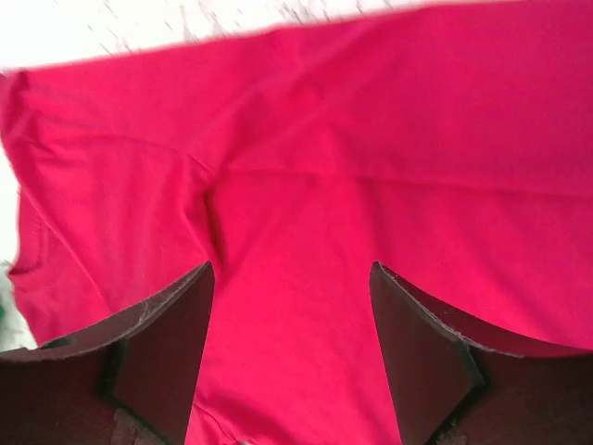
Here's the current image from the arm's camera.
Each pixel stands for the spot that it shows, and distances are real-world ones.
Query: Any idea how far the spot at (x=476, y=425) is from the spot at (x=445, y=400)?
Result: Approximately 1.1 centimeters.
Query: Tell me the distance from the camera to the spot at (x=80, y=171).
Result: Maybe 30.8 centimeters.
Query: What's the depth to the spot at (x=476, y=425)?
Result: 6.6 centimeters, roughly.
Query: Give me the depth of the spot at (x=450, y=301).
Result: Looks like 23.6 centimeters.
Query: camera to the spot at (x=397, y=199) distance pls
Result: Its depth is about 23.7 centimeters.
Query: From where this photo was taken, how far away is the spot at (x=445, y=400)?
Result: I'd estimate 7.6 centimeters.
